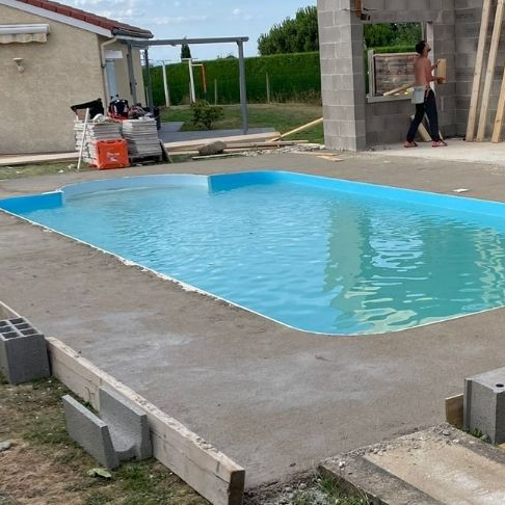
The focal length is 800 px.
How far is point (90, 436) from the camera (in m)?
3.275
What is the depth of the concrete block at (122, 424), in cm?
328.9
